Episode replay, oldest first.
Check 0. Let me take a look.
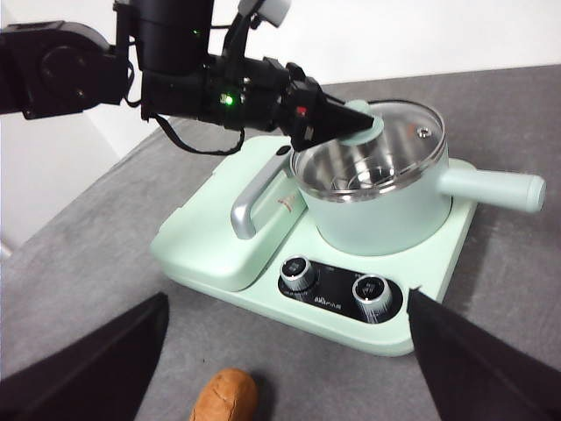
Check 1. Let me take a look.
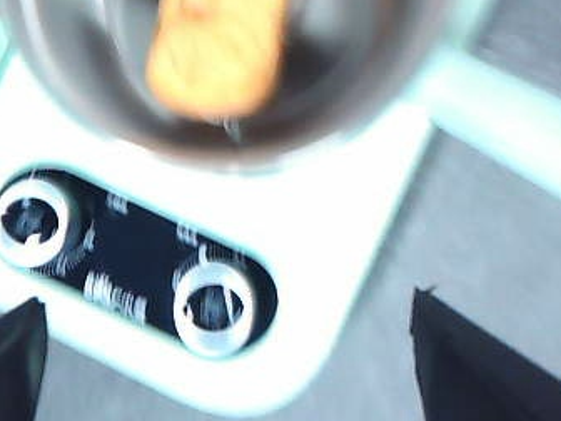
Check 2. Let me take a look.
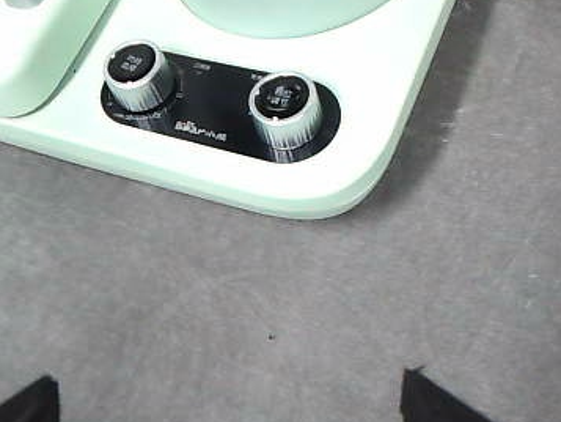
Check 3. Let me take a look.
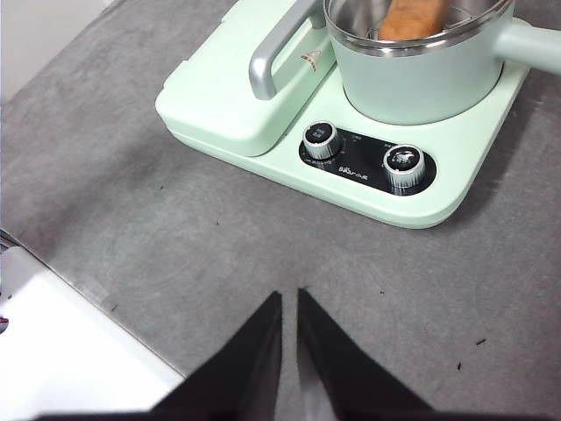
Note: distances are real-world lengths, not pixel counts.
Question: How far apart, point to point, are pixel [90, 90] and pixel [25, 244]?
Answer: 29.4 cm.

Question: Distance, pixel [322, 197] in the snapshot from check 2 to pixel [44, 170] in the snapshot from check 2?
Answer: 19.6 cm.

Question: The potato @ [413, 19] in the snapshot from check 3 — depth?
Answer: 32.2 cm.

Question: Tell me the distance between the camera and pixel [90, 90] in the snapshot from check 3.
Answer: 67.8 cm.

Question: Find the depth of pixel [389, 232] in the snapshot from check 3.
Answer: 38.1 cm.

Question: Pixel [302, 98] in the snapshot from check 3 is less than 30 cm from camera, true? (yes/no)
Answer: No.

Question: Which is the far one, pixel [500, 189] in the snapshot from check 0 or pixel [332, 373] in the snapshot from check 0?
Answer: Pixel [332, 373] in the snapshot from check 0.

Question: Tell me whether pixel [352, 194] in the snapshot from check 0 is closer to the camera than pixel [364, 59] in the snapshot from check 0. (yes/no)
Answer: Yes.

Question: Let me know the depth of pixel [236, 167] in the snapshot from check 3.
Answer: 48.5 cm.

